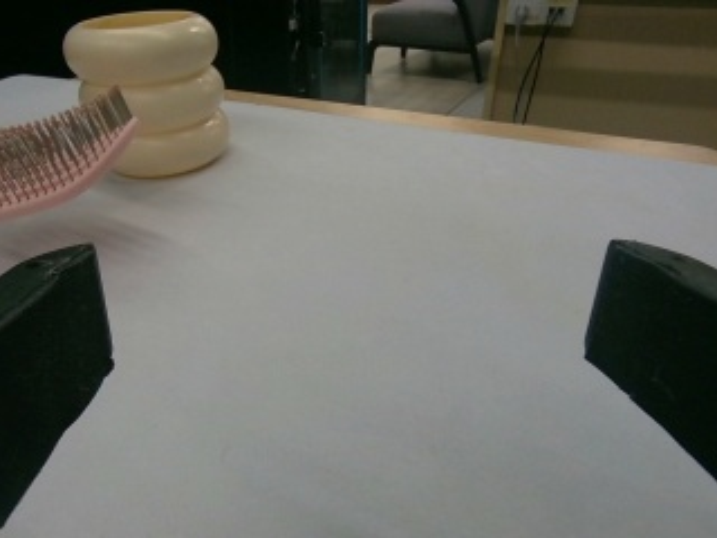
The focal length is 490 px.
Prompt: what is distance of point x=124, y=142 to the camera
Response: Looks like 23.1 centimeters.

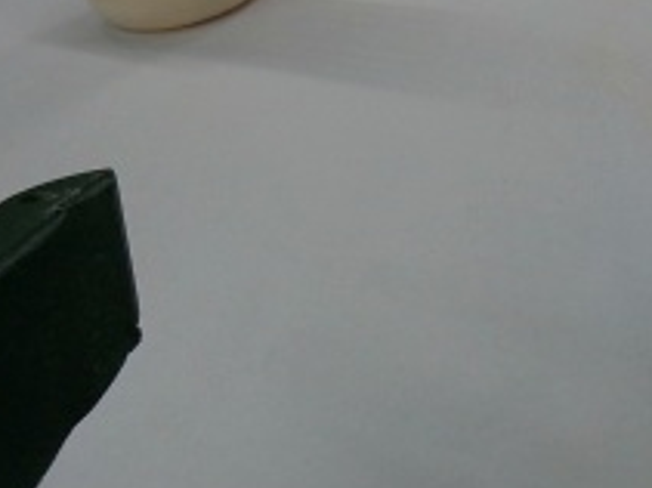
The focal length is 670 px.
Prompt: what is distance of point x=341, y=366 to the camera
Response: Looks like 17.4 centimeters.

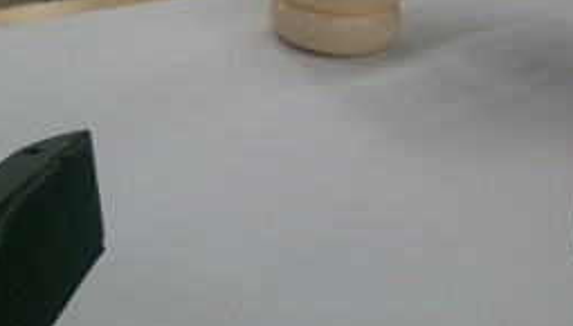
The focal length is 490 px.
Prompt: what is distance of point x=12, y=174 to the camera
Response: Looks like 7.4 centimeters.

